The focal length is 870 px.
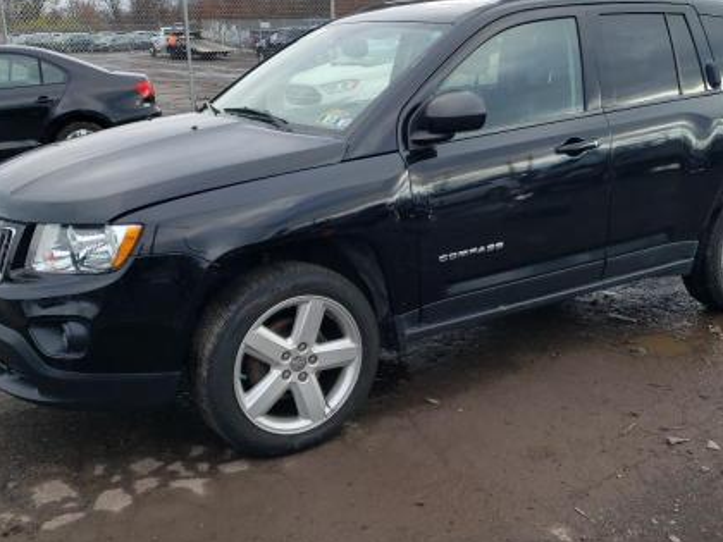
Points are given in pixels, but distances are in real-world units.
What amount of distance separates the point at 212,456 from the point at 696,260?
2982 millimetres

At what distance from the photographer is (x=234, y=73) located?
1880 cm

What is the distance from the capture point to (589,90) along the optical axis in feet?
14.1

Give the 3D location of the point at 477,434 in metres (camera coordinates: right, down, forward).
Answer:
(0.51, 0.72, 3.84)

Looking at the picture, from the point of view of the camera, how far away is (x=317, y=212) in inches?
139

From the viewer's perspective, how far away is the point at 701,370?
446cm

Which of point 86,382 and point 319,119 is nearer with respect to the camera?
point 86,382

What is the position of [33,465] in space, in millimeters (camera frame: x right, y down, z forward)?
(-1334, 793, 3703)

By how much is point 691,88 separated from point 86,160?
3169 millimetres

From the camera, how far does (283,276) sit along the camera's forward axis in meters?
3.52

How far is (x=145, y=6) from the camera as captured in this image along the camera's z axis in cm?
1593

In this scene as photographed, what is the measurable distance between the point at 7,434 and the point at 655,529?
9.05 feet

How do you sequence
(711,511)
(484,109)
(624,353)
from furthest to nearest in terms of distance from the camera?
1. (624,353)
2. (484,109)
3. (711,511)

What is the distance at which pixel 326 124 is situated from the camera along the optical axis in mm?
3941

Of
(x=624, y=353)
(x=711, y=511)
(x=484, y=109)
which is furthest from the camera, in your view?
(x=624, y=353)

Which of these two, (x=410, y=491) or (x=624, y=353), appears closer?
(x=410, y=491)

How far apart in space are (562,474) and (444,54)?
6.21 feet

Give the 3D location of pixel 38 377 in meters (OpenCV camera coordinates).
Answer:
(-1.20, 0.40, 3.37)

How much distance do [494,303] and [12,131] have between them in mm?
7072

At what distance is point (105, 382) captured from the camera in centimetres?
338

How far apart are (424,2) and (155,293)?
236 cm

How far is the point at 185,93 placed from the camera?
18206 millimetres

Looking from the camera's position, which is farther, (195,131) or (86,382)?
(195,131)
